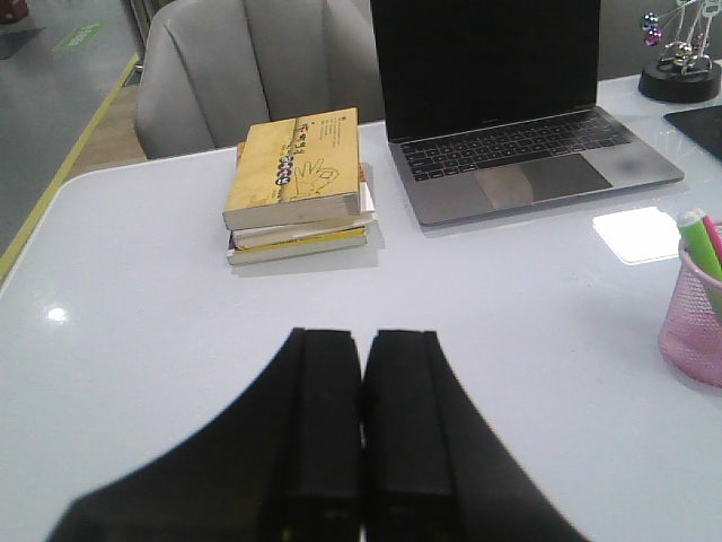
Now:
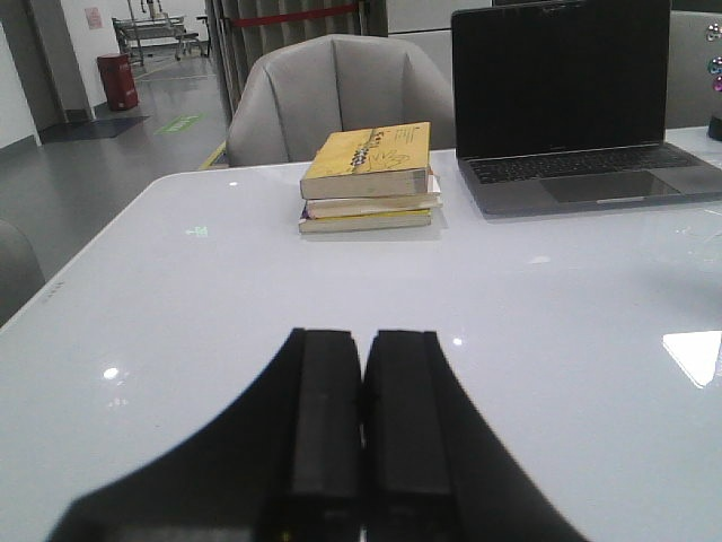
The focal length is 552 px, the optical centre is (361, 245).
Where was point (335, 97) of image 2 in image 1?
[251, 50]
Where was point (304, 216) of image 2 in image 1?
[231, 246]
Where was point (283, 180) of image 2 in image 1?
[205, 177]
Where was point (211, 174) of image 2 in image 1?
[126, 170]
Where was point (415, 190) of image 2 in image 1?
[348, 213]
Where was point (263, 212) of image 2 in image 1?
[187, 233]
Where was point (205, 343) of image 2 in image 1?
[143, 445]
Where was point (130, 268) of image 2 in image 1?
[48, 332]
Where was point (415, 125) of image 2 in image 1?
[341, 114]
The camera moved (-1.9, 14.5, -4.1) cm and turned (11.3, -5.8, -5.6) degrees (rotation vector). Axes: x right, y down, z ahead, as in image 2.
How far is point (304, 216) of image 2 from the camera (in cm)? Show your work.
Match in image 1: (231, 246)
Lens distortion: small
Without the rotation = (231, 246) rotated by (-11.3, 5.8, 5.6) degrees = (282, 345)
Disparity in y = 345 - 216 = 129 px
Pixels from centre = 345 - 245 = 100 px
Depth = (focal length * move down - pixels from centre * move ahead) / disparity = (552 * 14.5 - 100 * (-4.1)) / 129 = (8004 - (-410)) / 129 = 8414 / 129 = 65.2 cm
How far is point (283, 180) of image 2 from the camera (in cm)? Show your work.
Match in image 1: (205, 177)
Lens distortion: small
Without the rotation = (205, 177) rotated by (-11.3, 5.8, 5.6) degrees = (267, 275)
Disparity in y = 275 - 180 = 95 px
Pixels from centre = 275 - 245 = 30 px
Depth = (focal length * move down - pixels from centre * move ahead) / disparity = (552 * 14.5 - 30 * (-4.1)) / 95 = (8004 - (-123)) / 95 = 8127 / 95 = 85.5 cm
